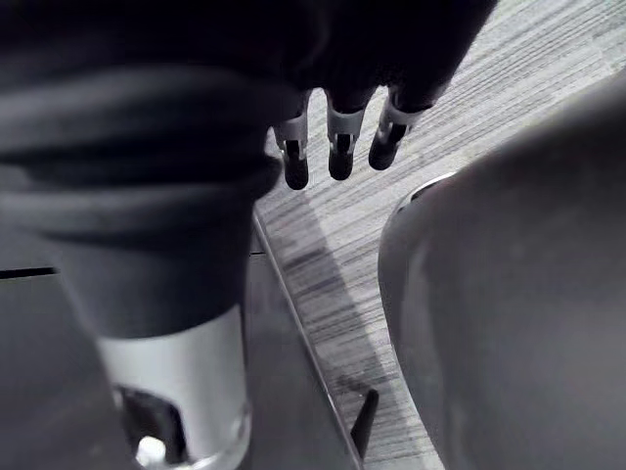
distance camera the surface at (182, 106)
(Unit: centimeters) About 4.3cm.
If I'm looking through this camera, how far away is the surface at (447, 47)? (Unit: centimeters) About 6.5cm.
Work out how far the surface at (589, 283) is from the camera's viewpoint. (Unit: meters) About 0.087m.
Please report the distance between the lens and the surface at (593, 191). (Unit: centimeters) About 9.3cm.
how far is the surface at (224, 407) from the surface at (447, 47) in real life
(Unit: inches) About 3.8in.
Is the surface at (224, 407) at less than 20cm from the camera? Yep.
